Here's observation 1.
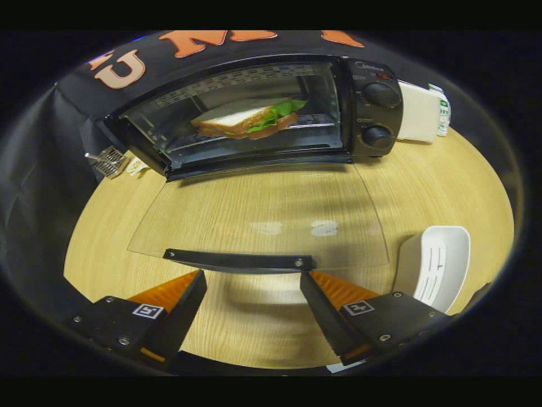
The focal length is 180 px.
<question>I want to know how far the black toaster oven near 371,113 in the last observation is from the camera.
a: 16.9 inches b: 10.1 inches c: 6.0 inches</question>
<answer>c</answer>
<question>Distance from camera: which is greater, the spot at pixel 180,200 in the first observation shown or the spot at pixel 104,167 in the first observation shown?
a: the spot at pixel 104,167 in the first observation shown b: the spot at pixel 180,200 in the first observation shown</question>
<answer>a</answer>
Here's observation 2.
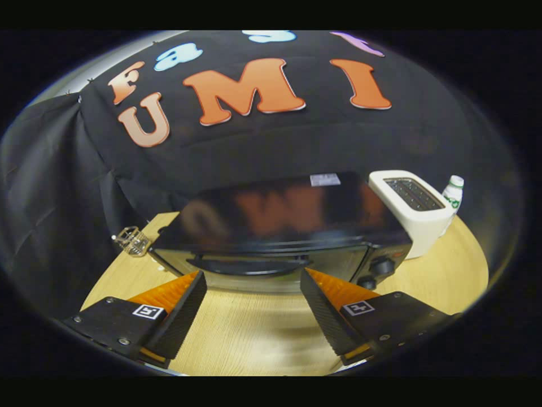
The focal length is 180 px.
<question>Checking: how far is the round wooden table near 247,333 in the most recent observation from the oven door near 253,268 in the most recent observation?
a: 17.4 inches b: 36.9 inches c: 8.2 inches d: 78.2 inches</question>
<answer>c</answer>
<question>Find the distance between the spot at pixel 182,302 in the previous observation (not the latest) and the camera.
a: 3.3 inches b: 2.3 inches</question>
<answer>a</answer>
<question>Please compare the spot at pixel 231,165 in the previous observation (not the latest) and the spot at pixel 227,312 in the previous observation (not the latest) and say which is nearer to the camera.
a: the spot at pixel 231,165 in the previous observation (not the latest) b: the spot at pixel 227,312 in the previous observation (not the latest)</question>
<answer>b</answer>
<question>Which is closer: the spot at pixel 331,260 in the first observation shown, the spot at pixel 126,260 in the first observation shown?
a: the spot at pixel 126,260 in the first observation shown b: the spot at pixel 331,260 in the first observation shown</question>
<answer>b</answer>
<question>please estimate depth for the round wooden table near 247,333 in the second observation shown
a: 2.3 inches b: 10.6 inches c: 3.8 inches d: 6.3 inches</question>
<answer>b</answer>
